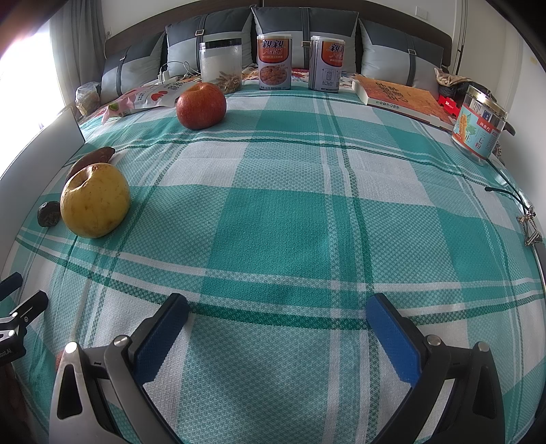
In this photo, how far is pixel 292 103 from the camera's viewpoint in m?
0.28

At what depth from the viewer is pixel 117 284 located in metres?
0.11

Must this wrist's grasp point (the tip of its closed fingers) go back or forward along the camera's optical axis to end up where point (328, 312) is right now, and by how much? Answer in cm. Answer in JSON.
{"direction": "back", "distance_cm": 2.4}

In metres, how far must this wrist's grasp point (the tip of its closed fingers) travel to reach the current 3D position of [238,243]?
0.04

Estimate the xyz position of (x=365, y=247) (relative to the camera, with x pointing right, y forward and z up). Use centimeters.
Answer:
(5.9, 12.9, -0.8)

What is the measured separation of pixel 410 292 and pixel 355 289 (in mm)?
38

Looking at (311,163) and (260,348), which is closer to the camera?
(260,348)

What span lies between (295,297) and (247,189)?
91 millimetres

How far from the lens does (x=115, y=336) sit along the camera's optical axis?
0.298 feet

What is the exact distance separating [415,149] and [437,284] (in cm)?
19.4

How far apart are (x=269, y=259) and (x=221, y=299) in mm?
37

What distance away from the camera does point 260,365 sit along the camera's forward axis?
0.294ft

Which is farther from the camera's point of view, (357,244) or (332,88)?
(332,88)

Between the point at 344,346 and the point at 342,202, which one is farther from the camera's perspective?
the point at 342,202

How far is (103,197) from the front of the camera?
0.378ft

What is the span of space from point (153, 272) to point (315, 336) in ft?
0.35

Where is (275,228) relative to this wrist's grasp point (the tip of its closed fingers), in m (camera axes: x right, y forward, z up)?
(-0.002, 0.010, 0.041)

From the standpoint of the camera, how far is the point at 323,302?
109 mm

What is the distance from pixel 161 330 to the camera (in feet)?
0.24

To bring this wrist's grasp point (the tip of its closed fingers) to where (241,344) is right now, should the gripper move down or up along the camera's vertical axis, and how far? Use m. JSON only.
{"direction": "down", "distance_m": 0.019}

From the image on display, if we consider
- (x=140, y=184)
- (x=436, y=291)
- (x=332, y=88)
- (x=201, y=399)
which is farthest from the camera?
(x=332, y=88)

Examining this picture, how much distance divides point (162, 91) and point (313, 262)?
455mm

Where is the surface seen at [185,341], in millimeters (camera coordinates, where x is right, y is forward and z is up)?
(-49, 95, -57)

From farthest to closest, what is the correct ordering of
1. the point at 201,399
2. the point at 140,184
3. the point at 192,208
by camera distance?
the point at 140,184 > the point at 192,208 > the point at 201,399

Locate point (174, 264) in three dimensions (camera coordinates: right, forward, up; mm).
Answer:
(-65, 123, -19)

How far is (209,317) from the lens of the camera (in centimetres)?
10.4

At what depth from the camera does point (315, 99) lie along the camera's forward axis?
0.30 m
